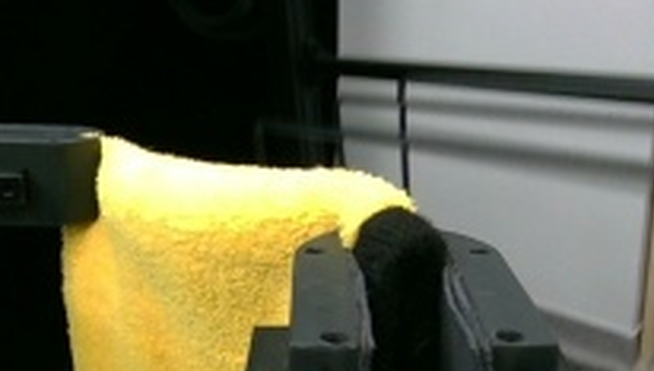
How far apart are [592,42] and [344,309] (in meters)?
1.440

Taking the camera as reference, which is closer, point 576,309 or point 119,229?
point 119,229

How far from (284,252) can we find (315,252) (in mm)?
22

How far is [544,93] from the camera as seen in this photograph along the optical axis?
1155mm

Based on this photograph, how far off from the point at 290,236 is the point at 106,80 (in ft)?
4.679

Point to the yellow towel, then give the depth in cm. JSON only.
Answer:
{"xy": [179, 325], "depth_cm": 15.8}

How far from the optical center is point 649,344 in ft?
4.946

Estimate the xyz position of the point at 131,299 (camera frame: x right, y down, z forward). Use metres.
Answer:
(-0.049, 0.029, 0.172)

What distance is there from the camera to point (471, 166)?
1.693 m

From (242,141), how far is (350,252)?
1654mm

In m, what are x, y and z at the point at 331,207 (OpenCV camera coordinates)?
(0.001, 0.004, 0.121)

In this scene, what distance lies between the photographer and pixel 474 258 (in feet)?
0.322

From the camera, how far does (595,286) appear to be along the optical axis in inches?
60.92

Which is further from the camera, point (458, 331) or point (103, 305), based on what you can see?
point (103, 305)

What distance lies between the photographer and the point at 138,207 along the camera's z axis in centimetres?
16.9

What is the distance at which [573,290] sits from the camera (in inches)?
62.48

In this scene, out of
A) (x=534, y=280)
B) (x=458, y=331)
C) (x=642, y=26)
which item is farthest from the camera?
(x=534, y=280)

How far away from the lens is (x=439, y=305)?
94mm
